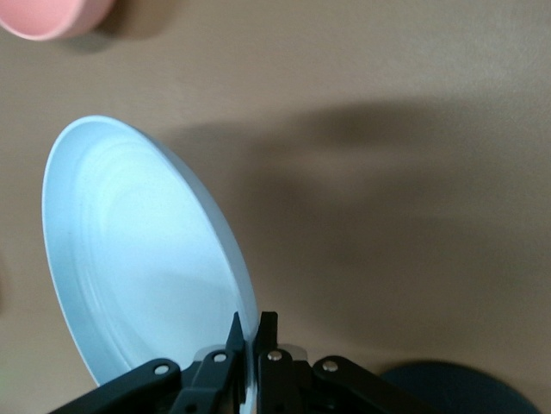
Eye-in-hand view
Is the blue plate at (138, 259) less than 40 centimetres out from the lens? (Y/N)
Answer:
Y
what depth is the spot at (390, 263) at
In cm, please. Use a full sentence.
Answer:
The spot at (390, 263) sits 26.8 centimetres from the camera.
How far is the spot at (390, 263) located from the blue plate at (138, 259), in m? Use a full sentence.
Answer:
Going straight from the spot at (390, 263) to the blue plate at (138, 259) covers 0.188 metres.
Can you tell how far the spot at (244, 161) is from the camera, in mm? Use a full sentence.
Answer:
The spot at (244, 161) is at a depth of 290 millimetres.
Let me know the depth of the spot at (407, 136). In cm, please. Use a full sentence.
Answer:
The spot at (407, 136) is at a depth of 23.6 centimetres.
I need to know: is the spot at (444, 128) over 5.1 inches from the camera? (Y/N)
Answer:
Y
